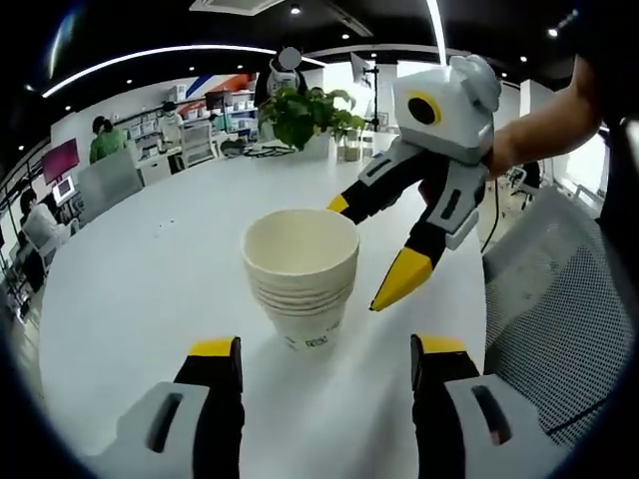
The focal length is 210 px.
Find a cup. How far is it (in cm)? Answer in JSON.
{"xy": [301, 253], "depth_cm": 15.9}
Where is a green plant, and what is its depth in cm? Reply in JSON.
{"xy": [298, 117], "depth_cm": 61.2}
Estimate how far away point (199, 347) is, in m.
0.078
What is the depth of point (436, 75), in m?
0.094
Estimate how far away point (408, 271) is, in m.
0.127
